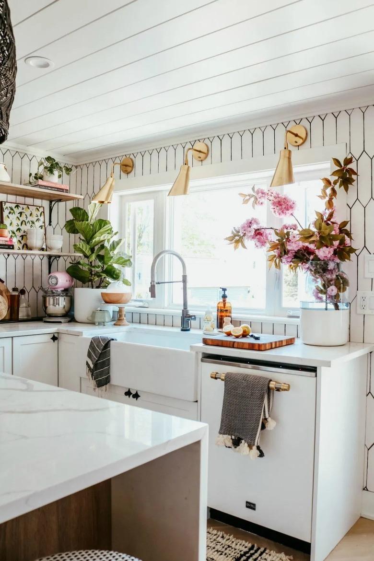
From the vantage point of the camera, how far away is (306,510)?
2006 millimetres

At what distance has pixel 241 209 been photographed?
10.4 ft

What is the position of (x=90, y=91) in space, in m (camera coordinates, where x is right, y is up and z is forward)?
(-0.52, 1.01, 2.54)

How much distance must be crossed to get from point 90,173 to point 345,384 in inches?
106

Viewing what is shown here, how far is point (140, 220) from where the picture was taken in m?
3.74

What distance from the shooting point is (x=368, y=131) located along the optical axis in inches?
98.9

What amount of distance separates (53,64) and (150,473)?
1928 millimetres

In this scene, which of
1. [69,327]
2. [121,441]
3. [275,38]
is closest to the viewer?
[121,441]

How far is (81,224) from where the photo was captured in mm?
3543

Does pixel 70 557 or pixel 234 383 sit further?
pixel 234 383

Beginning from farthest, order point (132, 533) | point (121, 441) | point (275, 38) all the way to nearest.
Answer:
1. point (275, 38)
2. point (132, 533)
3. point (121, 441)

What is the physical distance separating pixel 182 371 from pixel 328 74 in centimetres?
161

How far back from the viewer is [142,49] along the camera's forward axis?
2.06m

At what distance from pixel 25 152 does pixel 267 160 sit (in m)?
1.97

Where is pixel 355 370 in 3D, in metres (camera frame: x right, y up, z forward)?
(0.84, -0.45, 2.35)

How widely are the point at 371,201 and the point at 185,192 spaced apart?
996 millimetres

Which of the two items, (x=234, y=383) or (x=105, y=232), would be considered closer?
(x=234, y=383)

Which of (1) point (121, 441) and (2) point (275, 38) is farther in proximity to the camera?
(2) point (275, 38)

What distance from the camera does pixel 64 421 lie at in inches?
39.8

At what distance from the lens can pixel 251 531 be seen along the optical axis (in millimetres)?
2254

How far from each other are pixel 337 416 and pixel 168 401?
0.86 m

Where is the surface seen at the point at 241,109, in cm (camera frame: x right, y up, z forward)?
(32, 99, 275)

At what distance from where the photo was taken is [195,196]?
3.42 m
